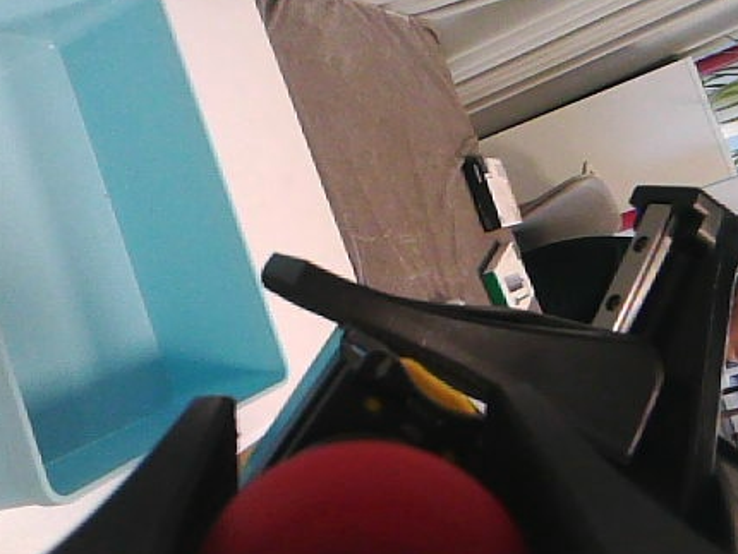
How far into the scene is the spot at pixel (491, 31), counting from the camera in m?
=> 1.62 m
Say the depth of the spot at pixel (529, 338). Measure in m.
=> 0.18 m
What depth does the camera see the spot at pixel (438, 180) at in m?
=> 1.39 m
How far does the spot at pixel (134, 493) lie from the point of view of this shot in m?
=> 0.09 m
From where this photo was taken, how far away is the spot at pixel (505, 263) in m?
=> 1.55 m
